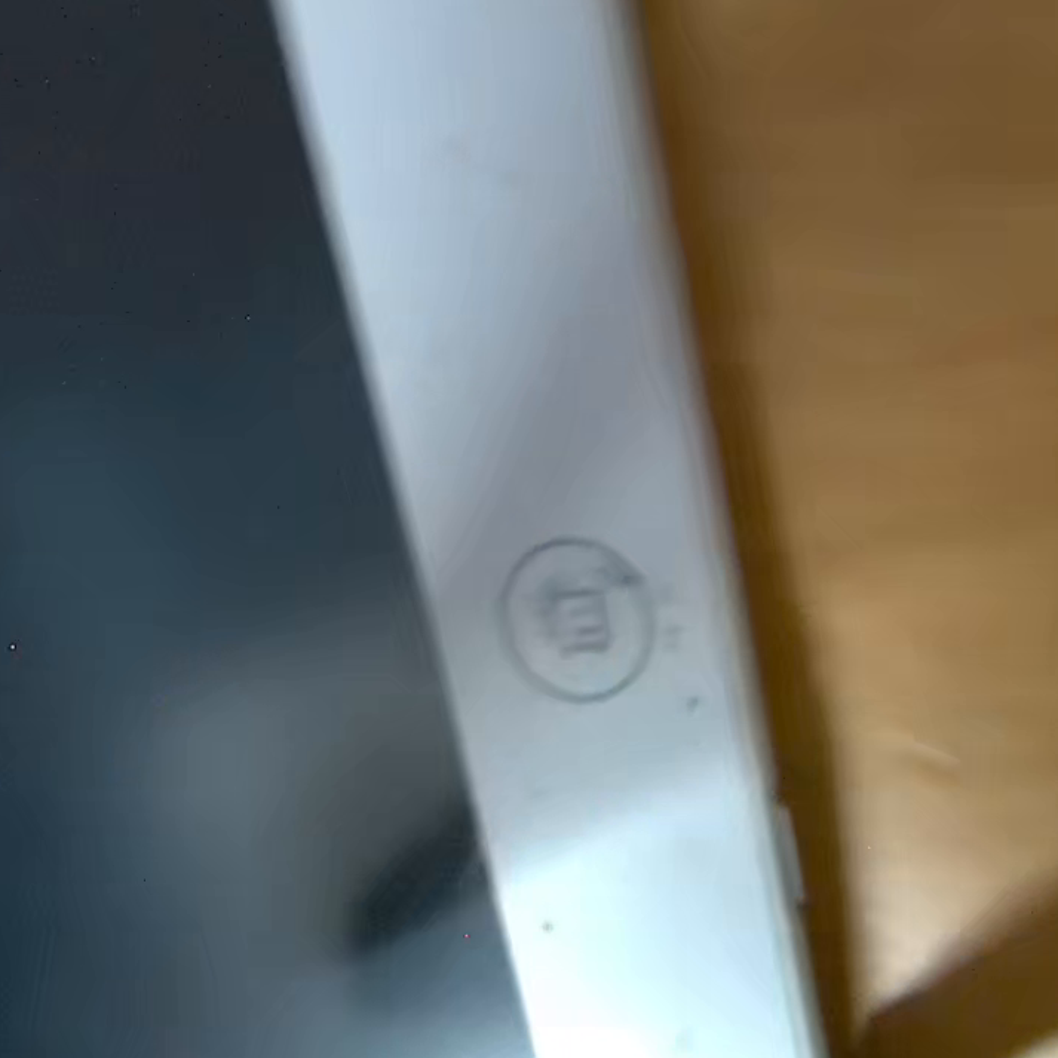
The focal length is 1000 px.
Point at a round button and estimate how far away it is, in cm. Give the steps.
Position in the image: (580, 618)
Endpoints: (578, 537), (578, 704)
Size in pixels = 704 - 537 = 167 px
True size: about 1.4 cm
Depth = focal length * true size / size in pixels = 1000 * 1.4 / 167 = 8.4 cm
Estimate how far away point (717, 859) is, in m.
0.089
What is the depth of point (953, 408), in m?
0.075
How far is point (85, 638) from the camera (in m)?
0.111
